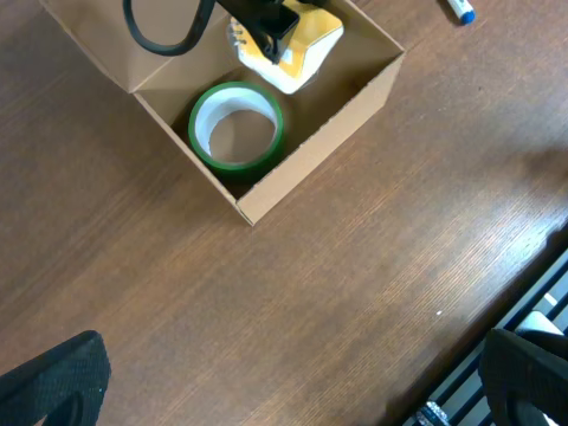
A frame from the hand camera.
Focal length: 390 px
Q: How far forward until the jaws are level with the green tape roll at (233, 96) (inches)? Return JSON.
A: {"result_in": 12.9}
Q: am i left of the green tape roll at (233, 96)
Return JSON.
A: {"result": false}
